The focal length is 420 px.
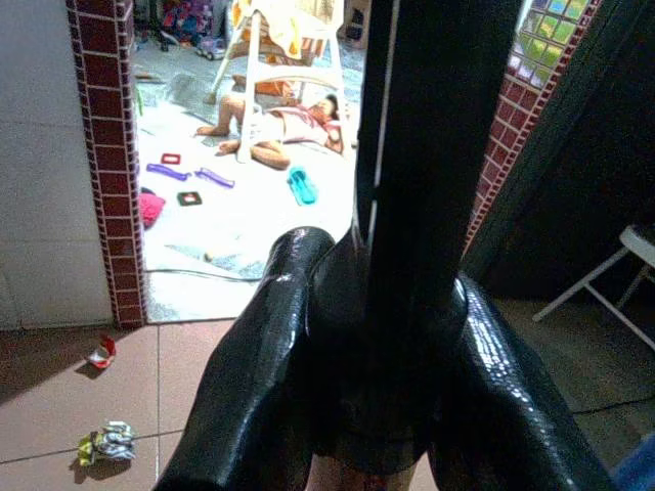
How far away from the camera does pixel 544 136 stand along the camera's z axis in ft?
3.388

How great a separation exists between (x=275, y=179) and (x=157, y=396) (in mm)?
1003

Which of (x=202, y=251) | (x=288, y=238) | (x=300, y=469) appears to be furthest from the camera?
(x=202, y=251)

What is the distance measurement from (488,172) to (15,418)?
1.201 meters

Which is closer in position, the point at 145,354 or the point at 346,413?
the point at 346,413

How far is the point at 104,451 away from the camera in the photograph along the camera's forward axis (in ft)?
2.436

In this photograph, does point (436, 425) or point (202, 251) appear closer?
point (436, 425)

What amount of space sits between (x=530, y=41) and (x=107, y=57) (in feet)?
3.044

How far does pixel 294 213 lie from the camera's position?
4.992ft

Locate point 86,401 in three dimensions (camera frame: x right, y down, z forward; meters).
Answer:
(-0.489, 0.320, 0.834)

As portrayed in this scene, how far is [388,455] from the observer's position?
68 mm

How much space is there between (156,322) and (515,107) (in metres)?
1.040

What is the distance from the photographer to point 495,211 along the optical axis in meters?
1.158

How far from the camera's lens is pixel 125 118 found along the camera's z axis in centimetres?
70.5

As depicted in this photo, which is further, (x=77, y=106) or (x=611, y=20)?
(x=611, y=20)

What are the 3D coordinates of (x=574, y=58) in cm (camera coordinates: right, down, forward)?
(54.0, -40.6, 91.9)

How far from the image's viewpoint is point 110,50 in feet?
2.093

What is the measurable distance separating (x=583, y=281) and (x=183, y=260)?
1.201m

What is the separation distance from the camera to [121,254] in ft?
2.827

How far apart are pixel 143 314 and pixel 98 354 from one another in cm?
12.4

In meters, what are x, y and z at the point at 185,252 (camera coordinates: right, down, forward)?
(-0.426, 0.028, 1.230)

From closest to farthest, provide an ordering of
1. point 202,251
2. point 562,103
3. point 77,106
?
point 77,106, point 562,103, point 202,251

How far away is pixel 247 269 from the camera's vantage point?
1.240m
